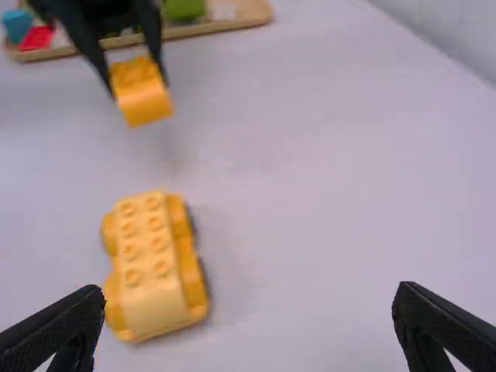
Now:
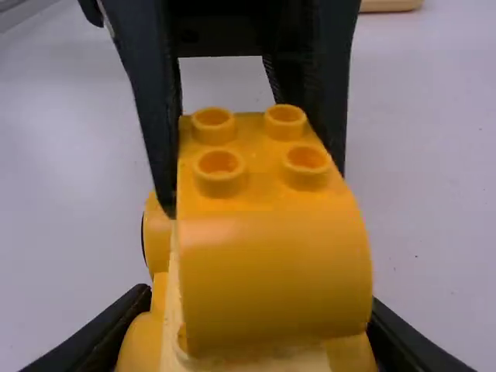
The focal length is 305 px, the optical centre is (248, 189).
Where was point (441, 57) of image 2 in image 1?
[276, 76]
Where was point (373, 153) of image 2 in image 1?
[225, 164]
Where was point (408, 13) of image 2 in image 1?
[260, 29]
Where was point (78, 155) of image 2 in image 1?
[32, 200]
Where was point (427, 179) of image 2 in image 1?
[253, 177]
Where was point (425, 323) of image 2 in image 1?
[242, 255]
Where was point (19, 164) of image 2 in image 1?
out of view
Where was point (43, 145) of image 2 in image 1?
[0, 197]
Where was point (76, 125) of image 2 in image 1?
[20, 176]
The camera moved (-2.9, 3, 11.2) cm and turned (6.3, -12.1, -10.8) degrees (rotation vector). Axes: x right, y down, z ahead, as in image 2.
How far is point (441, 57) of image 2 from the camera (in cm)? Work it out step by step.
Match in image 1: (276, 76)
Lens distortion: small
Corrected for the turn = (276, 76) rotated by (-6.3, 12.1, 10.8) degrees = (359, 122)
Parallax in x = 359 - 441 = -82 px
Pixels from centre = 359 - 248 = 111 px
Depth = (focal length · move right - pixels from centre · move ahead) / parallax = (305 · (-2.9) - 111 · 11.2) / (-82) = (-884.5 - 1243.2) / (-82) = -2127.7 / (-82) = 25.9 cm
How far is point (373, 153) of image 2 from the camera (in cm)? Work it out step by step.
Match in image 1: (225, 164)
Lens distortion: small
Corrected for the turn = (225, 164) rotated by (-6.3, 12.1, 10.8) degrees = (291, 200)
Parallax in x = 291 - 373 = -82 px
Pixels from centre = 291 - 248 = 43 px
Depth = (focal length · move right - pixels from centre · move ahead) / parallax = (305 · (-2.9) - 43 · 11.2) / (-82) = (-884.5 - 481.6) / (-82) = -1366.1 / (-82) = 16.7 cm
